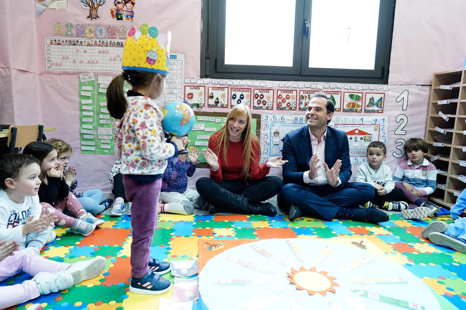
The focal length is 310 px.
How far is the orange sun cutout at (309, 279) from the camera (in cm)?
135.4
